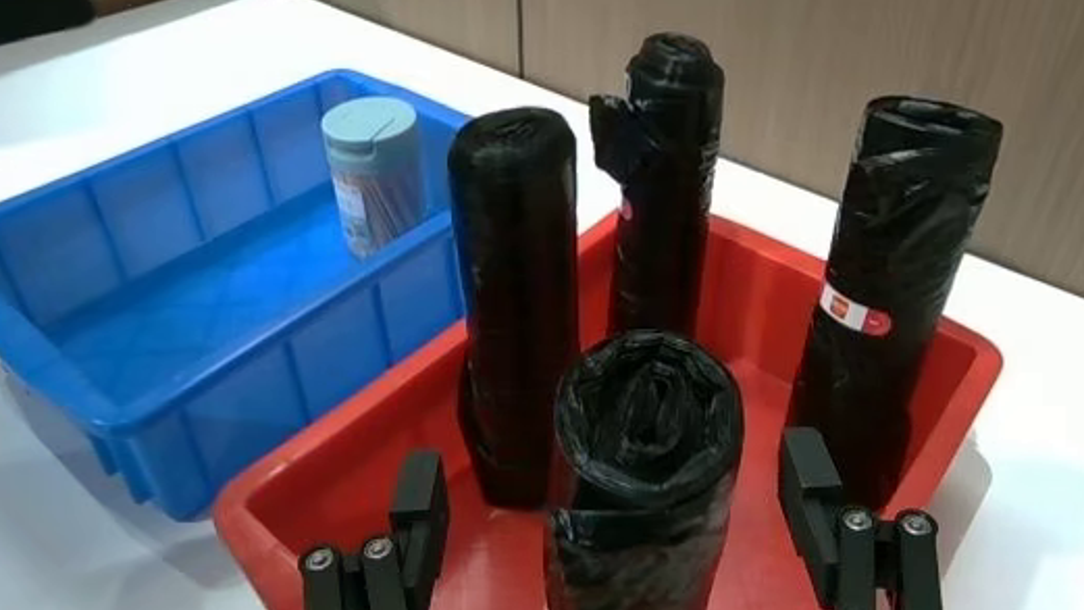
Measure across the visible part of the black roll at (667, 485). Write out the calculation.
Physical size ~ 3.4 cm
Edges: (556, 477), (731, 491)
Apparent size = sqrt((731 - 556)**2 + (491 - 477)**2) = 176 px
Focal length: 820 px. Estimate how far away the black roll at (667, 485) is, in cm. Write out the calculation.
Distance from the camera = focal length * physical size / apparent size = 820 * 3.4 / 176 = 15.8 cm
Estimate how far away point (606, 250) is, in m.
0.376
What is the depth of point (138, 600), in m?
0.298
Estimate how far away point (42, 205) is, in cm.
38.7
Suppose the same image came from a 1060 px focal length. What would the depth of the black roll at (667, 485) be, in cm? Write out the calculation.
Distance from the camera = focal length * physical size / apparent size = 1060 * 3.4 / 176 = 20.5 cm
